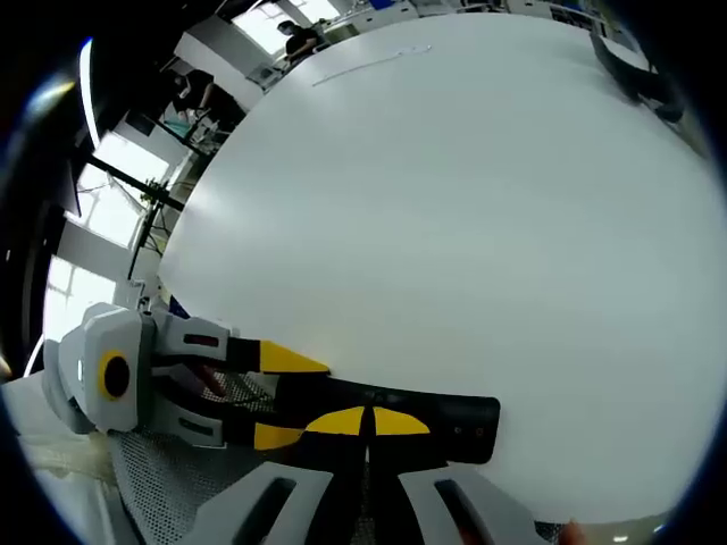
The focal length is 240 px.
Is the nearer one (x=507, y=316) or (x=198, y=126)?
(x=507, y=316)

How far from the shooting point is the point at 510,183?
0.141 metres

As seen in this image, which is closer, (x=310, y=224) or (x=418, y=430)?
(x=418, y=430)

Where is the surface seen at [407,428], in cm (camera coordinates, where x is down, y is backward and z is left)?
(5.5, -8.5, -1.7)

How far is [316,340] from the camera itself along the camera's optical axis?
0.181 m

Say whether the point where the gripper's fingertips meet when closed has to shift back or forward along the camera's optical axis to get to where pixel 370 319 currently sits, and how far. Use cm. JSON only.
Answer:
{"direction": "forward", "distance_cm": 3.7}

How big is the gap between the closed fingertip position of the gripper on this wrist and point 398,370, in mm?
20

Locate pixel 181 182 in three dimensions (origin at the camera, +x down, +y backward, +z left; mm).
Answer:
(-867, -1300, 1433)

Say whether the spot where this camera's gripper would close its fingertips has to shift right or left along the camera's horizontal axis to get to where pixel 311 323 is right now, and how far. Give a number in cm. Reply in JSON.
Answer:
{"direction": "left", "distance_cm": 5.4}

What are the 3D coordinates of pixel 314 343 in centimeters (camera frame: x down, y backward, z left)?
(3.9, -18.1, 4.0)

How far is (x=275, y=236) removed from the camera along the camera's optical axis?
0.248 meters

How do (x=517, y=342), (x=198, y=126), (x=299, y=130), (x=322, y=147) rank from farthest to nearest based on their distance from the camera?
(x=198, y=126) > (x=299, y=130) > (x=322, y=147) > (x=517, y=342)

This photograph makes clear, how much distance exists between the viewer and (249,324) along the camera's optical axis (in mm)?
226

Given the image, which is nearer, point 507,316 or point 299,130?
point 507,316

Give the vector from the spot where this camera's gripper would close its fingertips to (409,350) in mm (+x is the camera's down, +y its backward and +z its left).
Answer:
(-20, -18, -16)

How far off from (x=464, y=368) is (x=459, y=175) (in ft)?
0.472

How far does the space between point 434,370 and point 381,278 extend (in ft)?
0.243

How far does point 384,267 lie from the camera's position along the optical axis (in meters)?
0.172

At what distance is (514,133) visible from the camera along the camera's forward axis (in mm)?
147

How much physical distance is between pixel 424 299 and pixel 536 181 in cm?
12.8

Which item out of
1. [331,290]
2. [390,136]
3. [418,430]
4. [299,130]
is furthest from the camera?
[299,130]

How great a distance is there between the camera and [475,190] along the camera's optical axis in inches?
6.04

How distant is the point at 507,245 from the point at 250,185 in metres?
0.378

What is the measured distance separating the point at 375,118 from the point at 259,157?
0.251 meters

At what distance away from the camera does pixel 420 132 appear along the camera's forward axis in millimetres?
196

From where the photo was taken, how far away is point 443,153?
0.578 feet

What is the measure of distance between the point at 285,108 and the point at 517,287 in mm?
608
